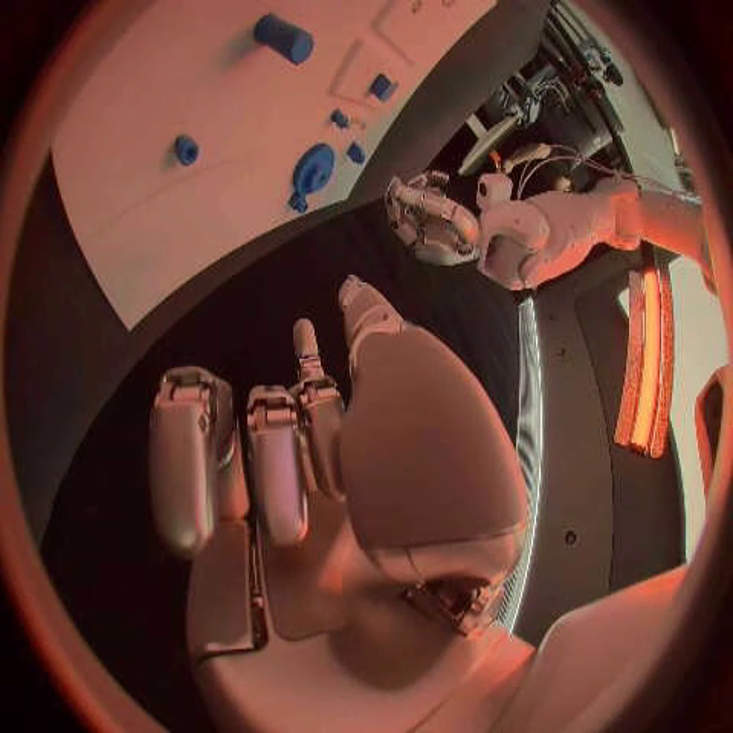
**Report the depth value at the point at <519, 306>. No need to be exact. Don't use digits.**
Two hundred thirty centimetres

**I need the actual distance from the point at <506, 332> to the point at <519, 306>, not the on-screen one. No need to be exact. Don't use digits.**
One hundred centimetres

**What's the distance from my viewpoint to the point at <532, 381>? No need to be exact. Don't use digits.**
One hundred fifty-seven centimetres

**Distance between the point at <191, 300> and the point at <524, 390> please
No need to be exact. Don't use digits.**
Two hundred twenty-two centimetres

